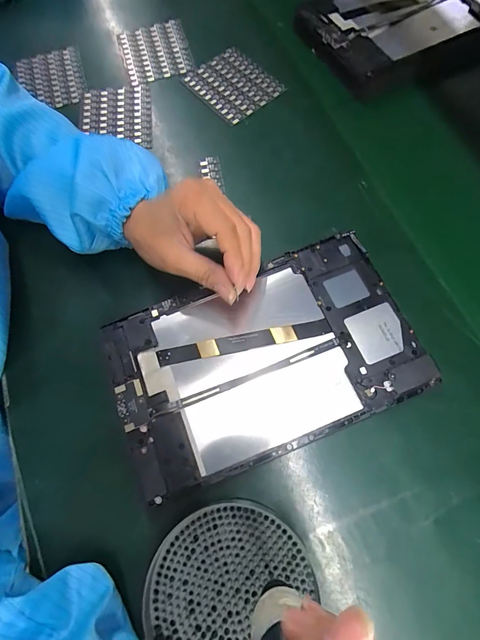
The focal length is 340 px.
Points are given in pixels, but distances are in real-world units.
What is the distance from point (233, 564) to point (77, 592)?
0.340 feet

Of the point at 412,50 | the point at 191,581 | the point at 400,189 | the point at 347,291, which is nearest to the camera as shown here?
the point at 191,581

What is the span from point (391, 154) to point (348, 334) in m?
0.221

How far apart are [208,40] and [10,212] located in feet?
1.625

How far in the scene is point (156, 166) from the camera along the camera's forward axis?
0.317 m

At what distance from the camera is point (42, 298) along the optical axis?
33.8cm

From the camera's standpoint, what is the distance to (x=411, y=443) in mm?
260

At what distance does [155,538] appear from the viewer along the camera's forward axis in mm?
251

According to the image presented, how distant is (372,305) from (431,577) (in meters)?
0.196

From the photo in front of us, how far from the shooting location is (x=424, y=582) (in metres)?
0.230

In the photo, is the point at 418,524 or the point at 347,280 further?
the point at 347,280

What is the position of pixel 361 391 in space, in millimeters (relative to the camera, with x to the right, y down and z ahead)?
(94, 55, 264)

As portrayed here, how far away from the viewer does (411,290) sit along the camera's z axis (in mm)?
312

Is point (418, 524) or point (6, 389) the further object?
point (6, 389)

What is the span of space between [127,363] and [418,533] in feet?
0.829

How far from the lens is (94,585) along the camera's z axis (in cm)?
22.4

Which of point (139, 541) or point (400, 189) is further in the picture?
point (400, 189)

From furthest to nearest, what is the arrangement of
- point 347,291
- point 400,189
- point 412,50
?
point 412,50 → point 400,189 → point 347,291

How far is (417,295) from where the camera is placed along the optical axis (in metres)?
0.310

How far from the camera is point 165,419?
0.266 metres

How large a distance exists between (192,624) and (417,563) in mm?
159

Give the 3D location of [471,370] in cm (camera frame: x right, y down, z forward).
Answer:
(19.4, 4.2, 28.6)

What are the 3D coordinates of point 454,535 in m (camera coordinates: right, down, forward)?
(0.151, 0.152, 0.240)
